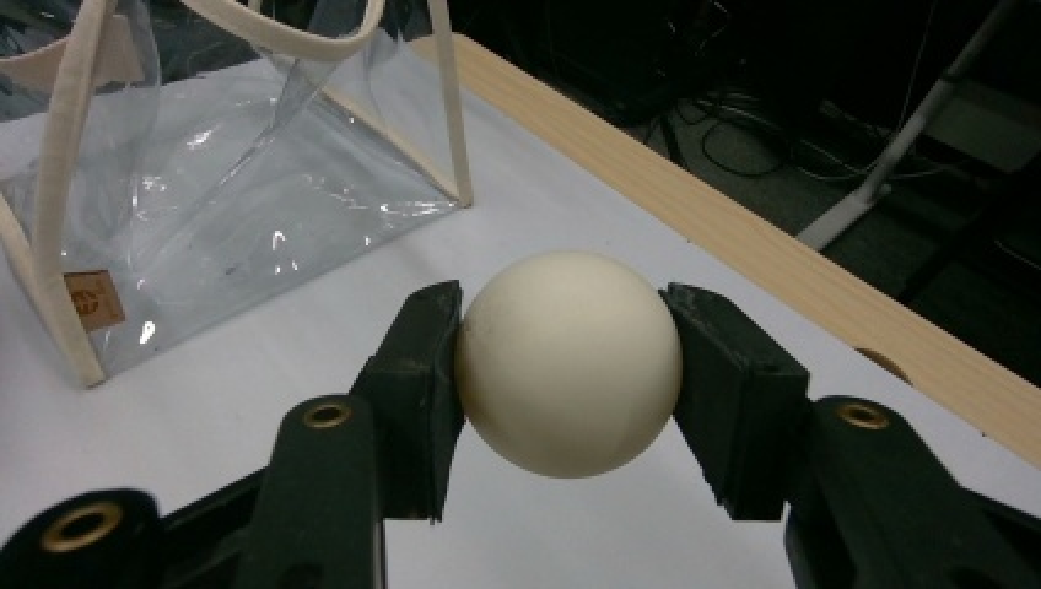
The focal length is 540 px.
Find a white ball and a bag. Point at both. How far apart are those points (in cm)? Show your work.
White ball: at (568, 359), depth: about 8.1 cm
Bag: at (200, 187), depth: about 37.5 cm
Difference across the image: about 24.8 cm
Depth difference = 37.5 - 8.1 = 29.4 cm
Distance = sqrt(difference across the image^2 + depth difference^2) = sqrt(24.8^2 + 29.4^2) = 38.5 cm
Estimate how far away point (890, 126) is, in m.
1.557
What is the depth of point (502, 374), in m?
0.084
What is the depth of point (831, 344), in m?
0.327
